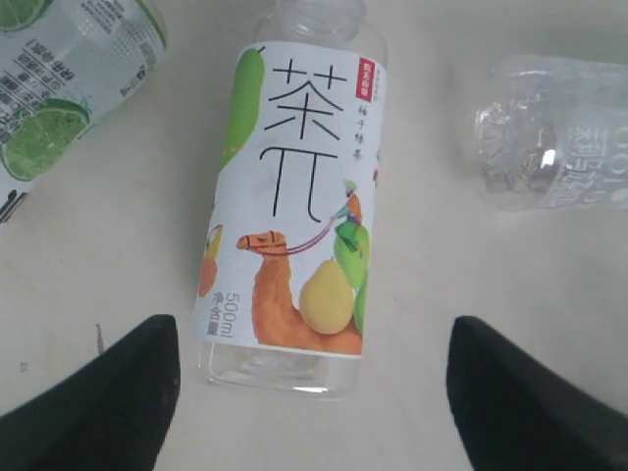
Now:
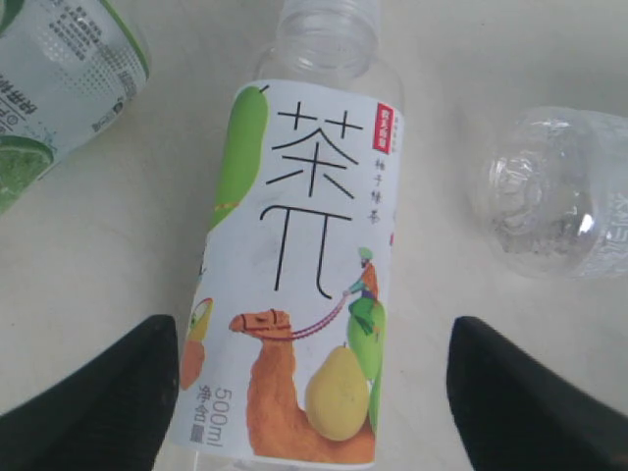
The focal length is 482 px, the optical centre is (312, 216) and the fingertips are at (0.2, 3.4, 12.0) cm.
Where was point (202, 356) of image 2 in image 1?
[215, 270]
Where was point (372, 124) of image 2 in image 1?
[355, 76]
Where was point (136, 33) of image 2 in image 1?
[153, 10]
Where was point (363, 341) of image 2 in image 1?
[348, 257]
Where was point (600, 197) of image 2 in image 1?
[562, 132]
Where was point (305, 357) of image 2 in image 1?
[299, 268]
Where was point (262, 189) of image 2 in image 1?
[261, 134]
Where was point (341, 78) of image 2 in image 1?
[335, 41]
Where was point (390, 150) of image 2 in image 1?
[371, 98]
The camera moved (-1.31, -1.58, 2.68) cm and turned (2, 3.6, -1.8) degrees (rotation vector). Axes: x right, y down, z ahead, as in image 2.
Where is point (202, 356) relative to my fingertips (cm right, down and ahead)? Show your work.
In image 1: (215, 270)
Lens distortion: small
With the camera's turn undone = (215, 270) rotated by (-2, -3.6, 1.8) degrees = (181, 284)
Parallax in y = 284 - 356 = -72 px
Pixels from centre = 284 - 216 = 68 px
Depth = (focal length · move down - pixels from centre · move ahead) / parallax = (482 · (-1.58) - 68 · 2.68) / (-72) = (-761.56 - 182.24) / (-72) = -943.8 / (-72) = 13.1 cm
Right of the camera = (x - centre x) · depth / focal length = (202 - 312) · 13.1 / 482 = -3.0 cm
Down from the camera = (y - centre y) · depth / focal length = (356 - 216) · 13.1 / 482 = 3.8 cm
Offset = (right, down, depth) - fingertips = (-3.0, 3.8, 13.1) - (0.2, 3.4, 12.0) = (-3.2, 0.4, 1.1) cm
Between the fingers? maybe
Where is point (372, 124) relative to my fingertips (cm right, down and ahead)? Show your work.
In image 1: (355, 76)
Lens distortion: small
With the camera's turn undone = (355, 76) rotated by (-2, -3.6, 1.8) degrees = (328, 95)
Parallax in x = 328 - 372 = -44 px
Pixels from centre = 328 - 312 = 16 px
Depth = (focal length · move right - pixels from centre · move ahead) / parallax = (482 · (-1.31) - 16 · 2.68) / (-44) = (-631.42 - 42.88) / (-44) = -674.3 / (-44) = 15.3 cm
Right of the camera = (x - centre x) · depth / focal length = (372 - 312) · 15.3 / 482 = 1.9 cm
Down from the camera = (y - centre y) · depth / focal length = (124 - 216) · 15.3 / 482 = -2.9 cm
Offset = (right, down, depth) - fingertips = (1.9, -2.9, 15.3) - (0.2, 3.4, 12.0) = (1.7, -6.3, 3.3) cm
Between the fingers? no
